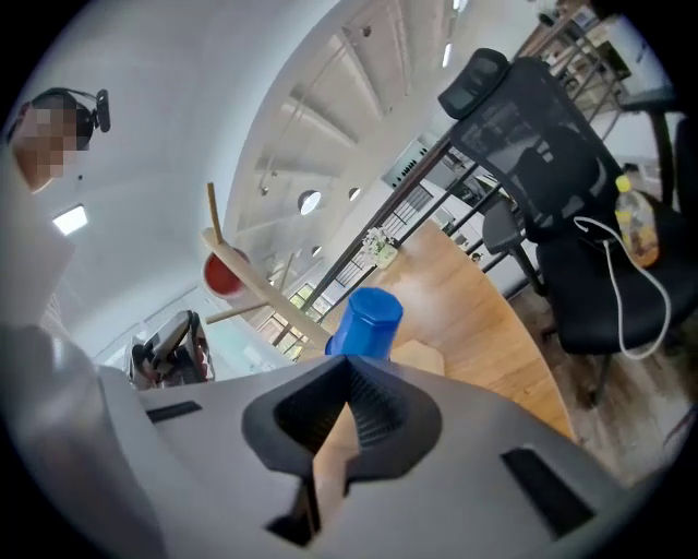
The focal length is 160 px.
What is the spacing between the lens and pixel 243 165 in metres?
1.115

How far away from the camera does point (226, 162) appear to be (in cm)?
108.3

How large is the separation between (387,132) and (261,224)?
5.728m

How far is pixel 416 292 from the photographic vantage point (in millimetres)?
393

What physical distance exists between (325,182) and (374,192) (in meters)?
2.054

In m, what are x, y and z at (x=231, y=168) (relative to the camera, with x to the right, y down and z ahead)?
(-1.038, -0.928, 1.095)

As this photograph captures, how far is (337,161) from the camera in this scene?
5419 mm

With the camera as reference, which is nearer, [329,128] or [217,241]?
[217,241]

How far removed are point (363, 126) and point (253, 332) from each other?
6.886 meters

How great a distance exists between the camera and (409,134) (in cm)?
500.7

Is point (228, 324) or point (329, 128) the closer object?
point (228, 324)

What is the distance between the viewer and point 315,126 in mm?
3255

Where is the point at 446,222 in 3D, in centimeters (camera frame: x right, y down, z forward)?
(381.0, -213.3, 589.4)

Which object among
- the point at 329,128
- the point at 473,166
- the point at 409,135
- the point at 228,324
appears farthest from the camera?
the point at 409,135

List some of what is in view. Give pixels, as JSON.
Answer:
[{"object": "red cup", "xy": [225, 274]}]

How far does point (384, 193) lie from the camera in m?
6.317

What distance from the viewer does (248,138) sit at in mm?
937

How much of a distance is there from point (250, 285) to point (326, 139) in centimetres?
561.4
